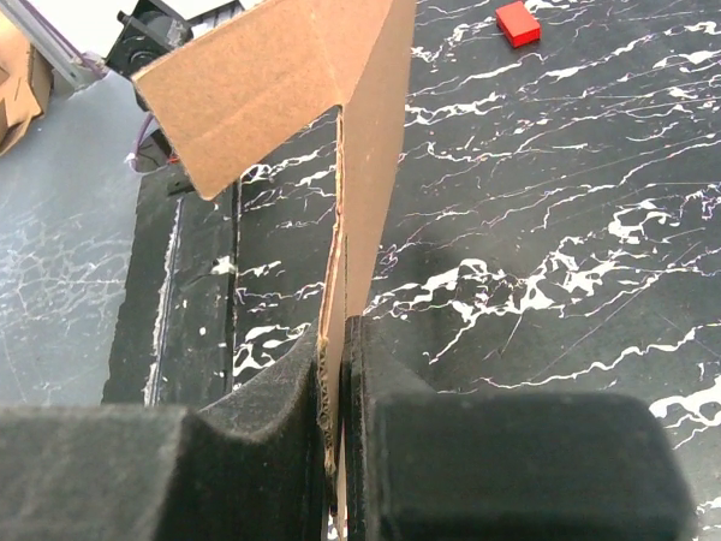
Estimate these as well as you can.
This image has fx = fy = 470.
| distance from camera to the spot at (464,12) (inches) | 21.8 |
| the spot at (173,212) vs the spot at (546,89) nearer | spot at (546,89) |
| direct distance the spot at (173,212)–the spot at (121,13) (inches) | 7.7 |
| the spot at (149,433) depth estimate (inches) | 1.3 |
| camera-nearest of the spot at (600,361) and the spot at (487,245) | spot at (600,361) |
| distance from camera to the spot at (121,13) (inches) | 18.0 |
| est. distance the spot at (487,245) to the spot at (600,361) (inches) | 4.7 |
